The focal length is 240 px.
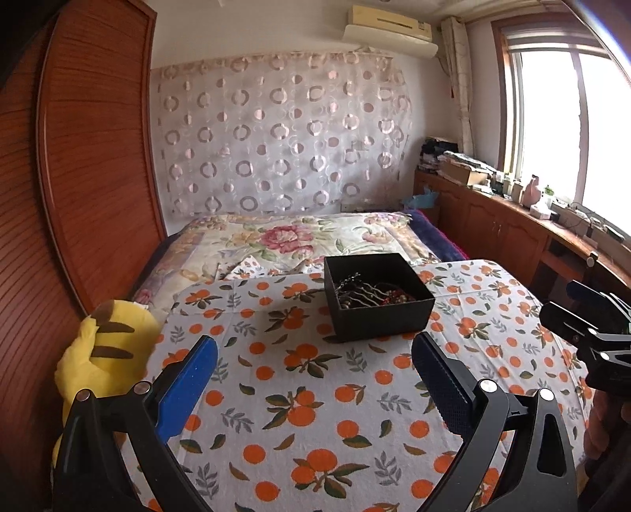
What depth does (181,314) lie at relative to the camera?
34.3cm

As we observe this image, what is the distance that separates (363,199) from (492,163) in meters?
1.290

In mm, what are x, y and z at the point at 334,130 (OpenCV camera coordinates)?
(167, -1196, 1860)

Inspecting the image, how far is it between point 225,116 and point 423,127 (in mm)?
1834

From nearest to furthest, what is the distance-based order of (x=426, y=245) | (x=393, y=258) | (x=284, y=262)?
1. (x=393, y=258)
2. (x=284, y=262)
3. (x=426, y=245)

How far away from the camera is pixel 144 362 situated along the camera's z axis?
1.287 ft

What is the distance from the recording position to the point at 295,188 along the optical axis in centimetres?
209.4

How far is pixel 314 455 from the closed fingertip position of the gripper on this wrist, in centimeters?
14.5

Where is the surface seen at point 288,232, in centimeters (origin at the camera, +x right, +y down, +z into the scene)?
(-14.5, -19.1, 128.1)

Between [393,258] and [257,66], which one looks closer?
[393,258]

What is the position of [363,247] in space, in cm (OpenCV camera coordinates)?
(22.9, -9.8, 112.9)

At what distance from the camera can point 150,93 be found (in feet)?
4.445

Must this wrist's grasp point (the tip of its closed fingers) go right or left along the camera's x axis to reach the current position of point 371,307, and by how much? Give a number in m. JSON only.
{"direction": "right", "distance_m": 0.064}

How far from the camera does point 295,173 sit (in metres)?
2.019

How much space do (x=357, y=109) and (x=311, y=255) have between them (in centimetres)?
155.0

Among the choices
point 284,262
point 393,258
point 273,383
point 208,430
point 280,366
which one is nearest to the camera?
point 208,430

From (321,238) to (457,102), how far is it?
1881mm

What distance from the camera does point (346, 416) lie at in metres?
0.212

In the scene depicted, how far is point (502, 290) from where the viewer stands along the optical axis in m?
0.379

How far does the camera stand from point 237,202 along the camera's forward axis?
206.5 centimetres

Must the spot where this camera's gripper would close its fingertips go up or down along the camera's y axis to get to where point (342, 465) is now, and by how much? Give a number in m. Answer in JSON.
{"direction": "down", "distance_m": 0.144}

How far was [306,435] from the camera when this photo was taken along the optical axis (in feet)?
0.634

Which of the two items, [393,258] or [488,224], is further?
[488,224]

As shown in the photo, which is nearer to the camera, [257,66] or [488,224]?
[488,224]

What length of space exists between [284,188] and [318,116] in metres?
0.720

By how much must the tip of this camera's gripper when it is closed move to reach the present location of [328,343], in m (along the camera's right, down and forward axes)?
(0.017, 0.062, 0.170)

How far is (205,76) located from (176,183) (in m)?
1.014
